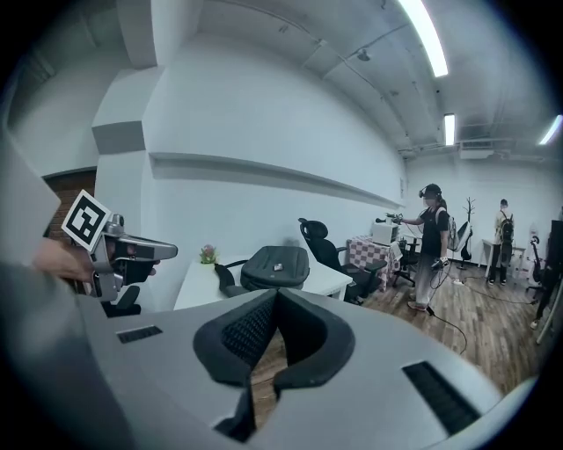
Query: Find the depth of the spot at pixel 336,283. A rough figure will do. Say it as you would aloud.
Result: Six hundred two millimetres.
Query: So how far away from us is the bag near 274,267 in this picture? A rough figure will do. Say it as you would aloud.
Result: Six hundred seventy-eight millimetres.
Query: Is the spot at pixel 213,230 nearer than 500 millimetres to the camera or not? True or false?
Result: False.
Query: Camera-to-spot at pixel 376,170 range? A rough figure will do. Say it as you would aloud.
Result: Two thousand fifty-five millimetres.
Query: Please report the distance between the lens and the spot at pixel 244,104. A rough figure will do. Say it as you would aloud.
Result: Eight hundred ninety-six millimetres.
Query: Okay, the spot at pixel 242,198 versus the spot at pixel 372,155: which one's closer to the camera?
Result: The spot at pixel 242,198.
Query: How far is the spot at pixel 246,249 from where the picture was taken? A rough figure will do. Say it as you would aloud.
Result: One thousand one hundred fifty-four millimetres.
